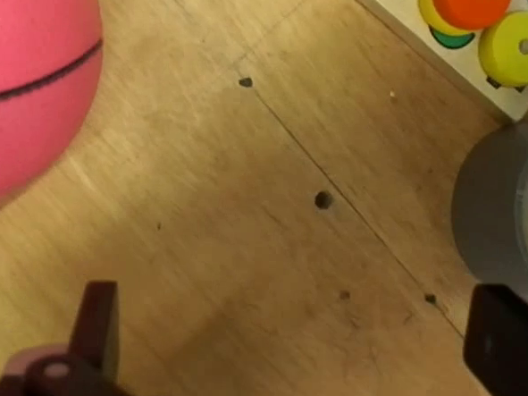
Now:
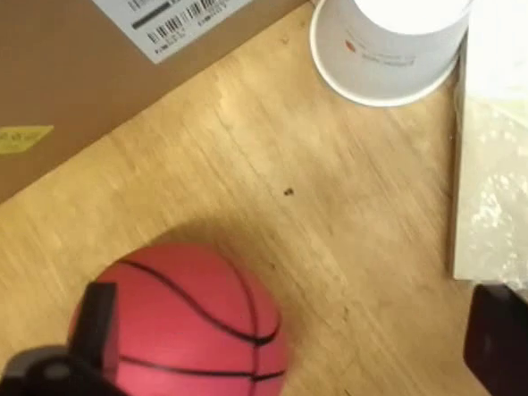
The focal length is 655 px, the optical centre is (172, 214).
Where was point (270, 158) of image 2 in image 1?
out of view
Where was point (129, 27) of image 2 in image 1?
out of view
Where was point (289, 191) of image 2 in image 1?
out of view
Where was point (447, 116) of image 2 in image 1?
out of view
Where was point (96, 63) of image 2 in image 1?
out of view
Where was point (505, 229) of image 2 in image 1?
out of view
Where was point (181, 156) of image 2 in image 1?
out of view
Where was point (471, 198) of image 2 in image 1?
out of view
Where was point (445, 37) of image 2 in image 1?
out of view
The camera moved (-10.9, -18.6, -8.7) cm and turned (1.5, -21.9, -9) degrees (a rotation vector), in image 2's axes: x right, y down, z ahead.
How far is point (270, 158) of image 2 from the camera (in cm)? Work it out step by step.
Same point in image 1: out of view, so can't triangulate
Estimated depth ≈ 41.2 cm
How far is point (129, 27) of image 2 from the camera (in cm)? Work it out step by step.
Same point in image 1: out of view, so can't triangulate
Estimated depth ≈ 28.3 cm
